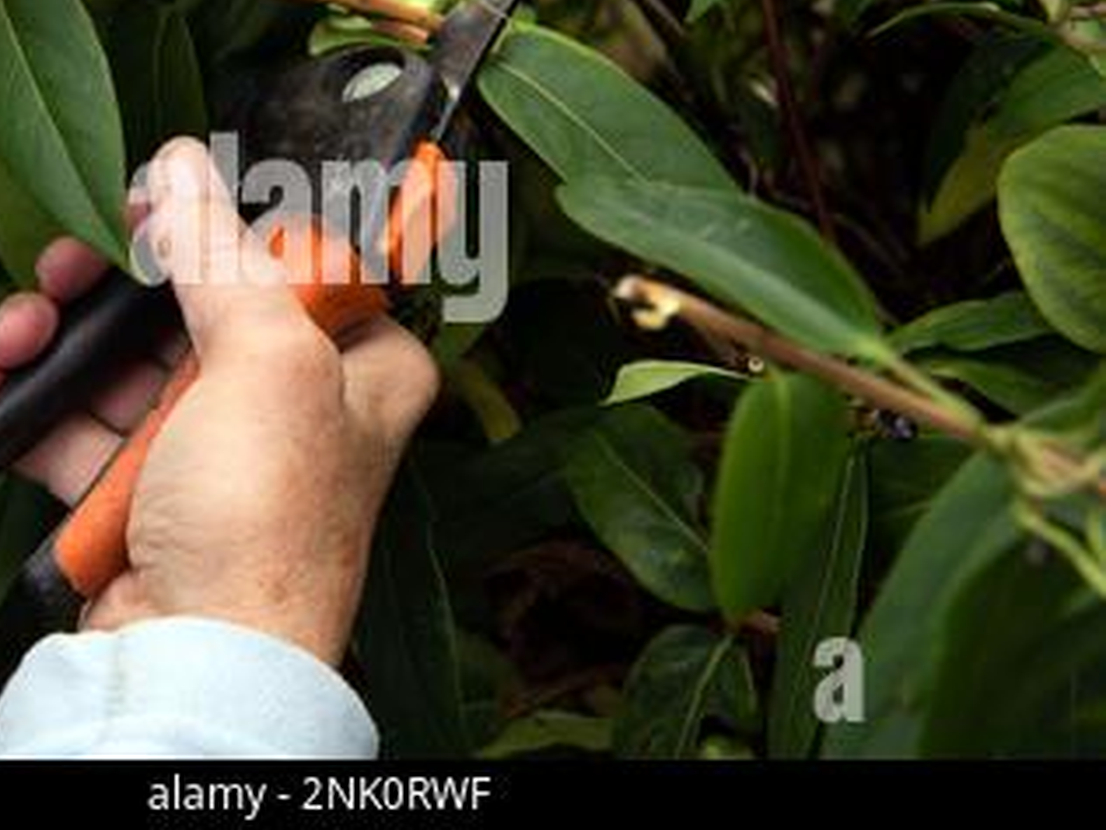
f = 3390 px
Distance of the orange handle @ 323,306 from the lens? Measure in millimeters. 865 mm.
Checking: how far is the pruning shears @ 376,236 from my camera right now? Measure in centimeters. 85.4 cm.
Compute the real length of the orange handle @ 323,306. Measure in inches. 5.5 in.
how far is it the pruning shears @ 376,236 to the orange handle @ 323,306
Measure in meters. 0.025 m.
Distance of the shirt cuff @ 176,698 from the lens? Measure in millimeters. 796 mm.
